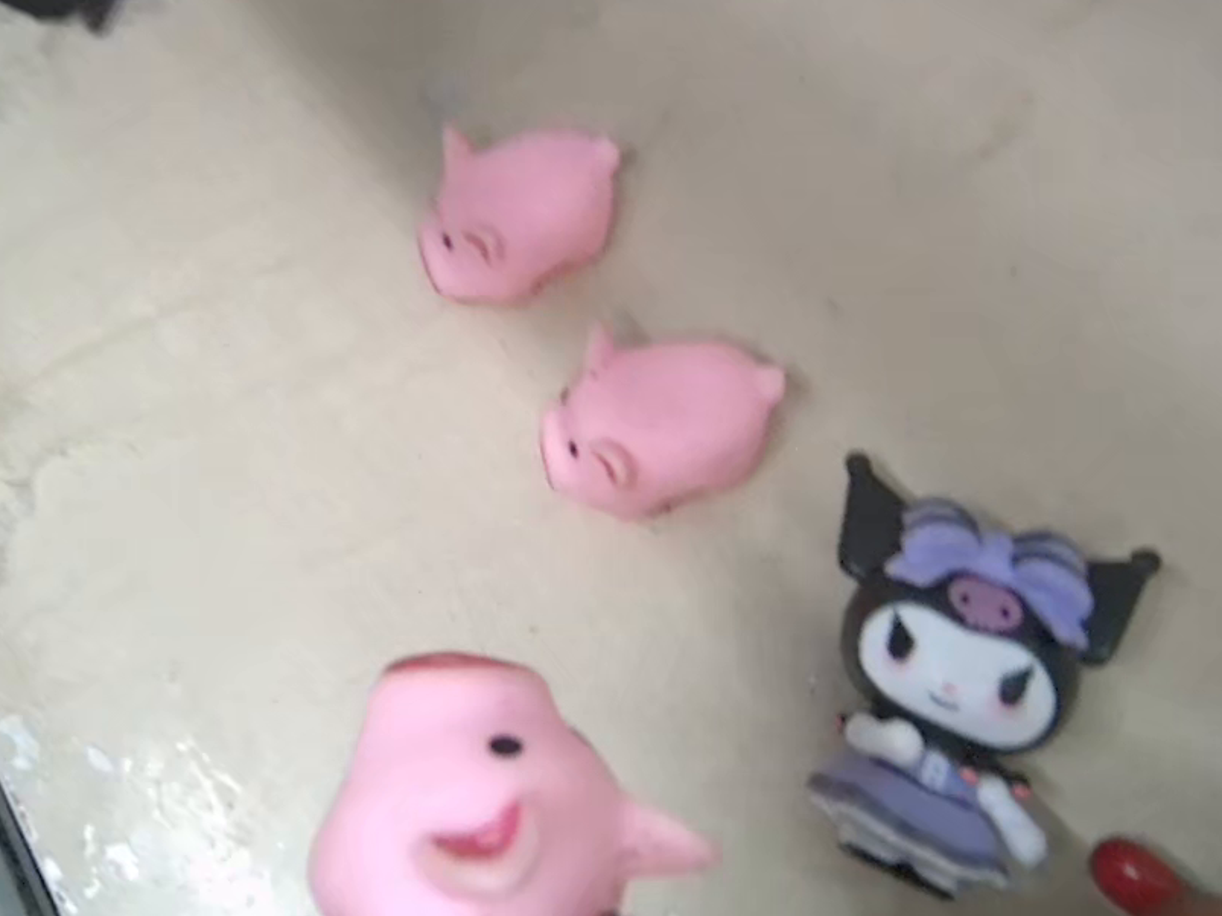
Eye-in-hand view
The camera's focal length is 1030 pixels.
The width of the smooth pink pig at <659, 419> is 4 centimeters.
Seen from the camera, the lilac eared figurine at <983, 615> lies at a depth of 17 centimeters.
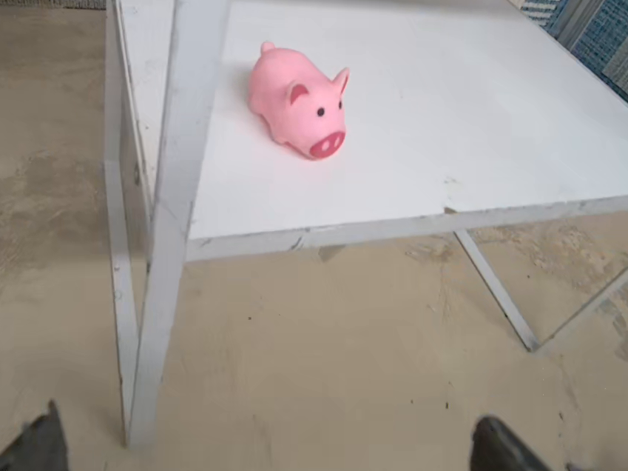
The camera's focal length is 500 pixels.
The width of the pink pig at <295, 95> is 4 centimeters.
Seen from the camera, the pink pig at <295, 95> lies at a depth of 19 centimeters.
